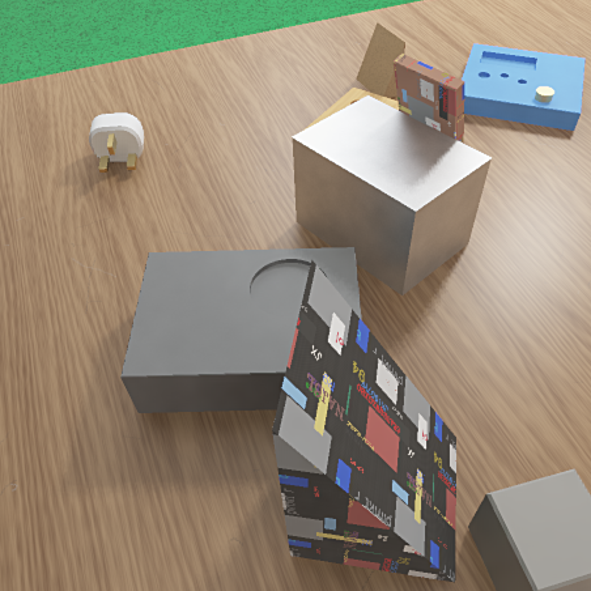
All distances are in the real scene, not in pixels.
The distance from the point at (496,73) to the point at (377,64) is 11 cm.
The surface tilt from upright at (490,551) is 0 deg.
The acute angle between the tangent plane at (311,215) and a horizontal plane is 90 deg.
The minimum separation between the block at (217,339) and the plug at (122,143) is 14 cm.
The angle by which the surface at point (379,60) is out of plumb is 23 deg.
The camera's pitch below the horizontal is 48 deg.
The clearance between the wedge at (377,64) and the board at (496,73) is 5 cm.
